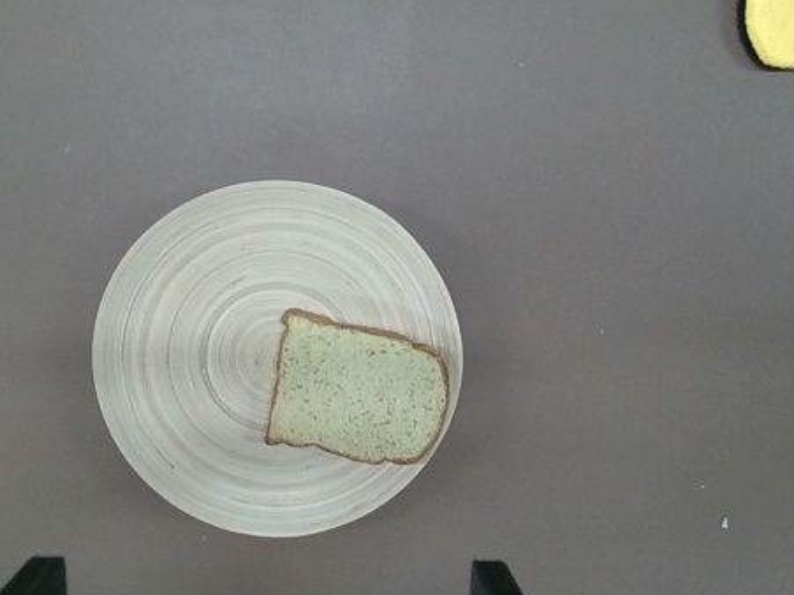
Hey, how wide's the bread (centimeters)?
13.9 centimetres
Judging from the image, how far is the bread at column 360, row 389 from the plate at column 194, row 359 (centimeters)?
14.0 centimetres
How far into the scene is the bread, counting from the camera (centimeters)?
54.9 centimetres
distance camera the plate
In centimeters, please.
57.1 centimetres
